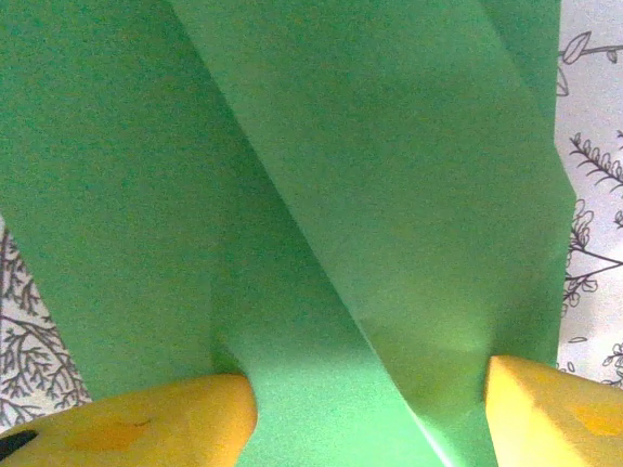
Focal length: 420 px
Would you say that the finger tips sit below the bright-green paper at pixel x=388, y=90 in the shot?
Yes.

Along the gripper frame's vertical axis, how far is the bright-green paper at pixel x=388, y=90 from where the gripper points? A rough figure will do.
The gripper's vertical error to the bright-green paper at pixel x=388, y=90, expressed in its own frame, is 6 cm up.

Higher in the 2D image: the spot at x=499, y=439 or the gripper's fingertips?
In the 2D image, the gripper's fingertips appear higher than the spot at x=499, y=439.

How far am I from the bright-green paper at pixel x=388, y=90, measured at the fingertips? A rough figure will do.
The fingertips are 6 cm from the bright-green paper at pixel x=388, y=90.

